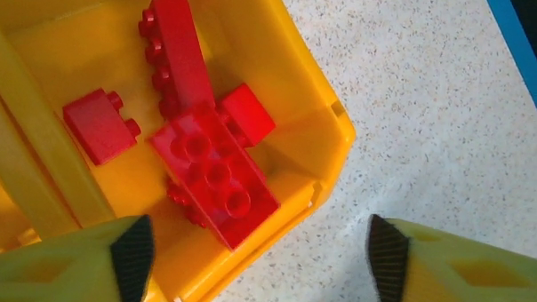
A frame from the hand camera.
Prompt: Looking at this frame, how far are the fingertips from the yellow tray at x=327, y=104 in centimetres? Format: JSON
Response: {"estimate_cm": 8.8}

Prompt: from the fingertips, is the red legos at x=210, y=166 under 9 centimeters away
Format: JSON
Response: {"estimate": true}

